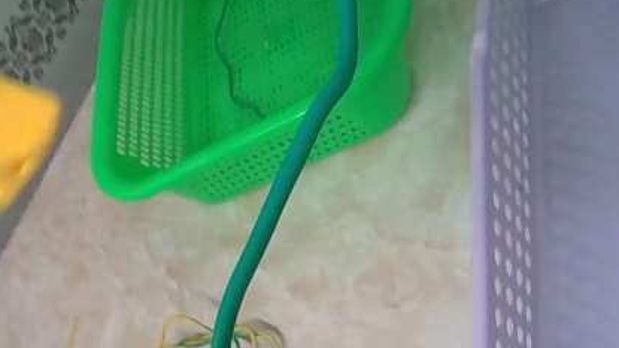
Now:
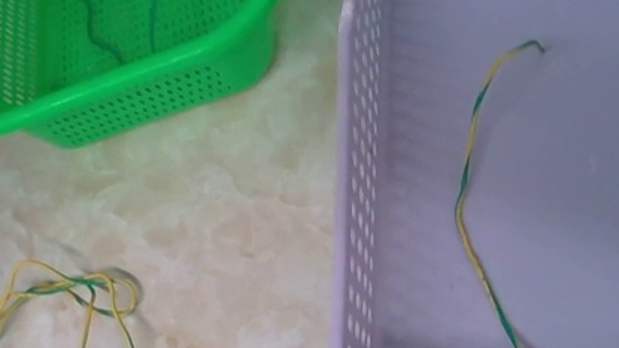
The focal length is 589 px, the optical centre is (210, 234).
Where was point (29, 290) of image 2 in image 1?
[179, 343]
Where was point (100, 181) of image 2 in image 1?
[243, 234]
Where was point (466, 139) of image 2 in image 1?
out of view
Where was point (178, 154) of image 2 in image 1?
[317, 204]
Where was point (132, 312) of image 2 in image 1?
out of view
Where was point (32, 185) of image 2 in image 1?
[181, 242]
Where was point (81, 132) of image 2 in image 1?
[222, 189]
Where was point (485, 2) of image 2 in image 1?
out of view
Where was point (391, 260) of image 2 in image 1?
[555, 308]
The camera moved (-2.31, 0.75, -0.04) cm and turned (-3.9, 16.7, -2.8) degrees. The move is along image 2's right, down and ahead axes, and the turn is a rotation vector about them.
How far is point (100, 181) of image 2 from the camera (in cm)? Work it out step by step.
Same point in image 1: (243, 234)
Lens distortion: small
With the camera's turn undone = (243, 234) rotated by (3.9, -16.7, 2.8) degrees = (70, 190)
Disparity in x = 70 - 100 = -30 px
Pixels from centre = 70 - 210 = -140 px
Depth = (focal length * move right - pixels from centre * move ahead) / disparity = (589 * (-2.31) - (-140) * (-0.04)) / (-30) = (-1360.59 - 5.6) / (-30) = -1366.19 / (-30) = 45.5 cm
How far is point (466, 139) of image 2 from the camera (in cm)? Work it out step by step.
Same point in image 1: out of view, so can't triangulate
Depth by eye: about 35.9 cm
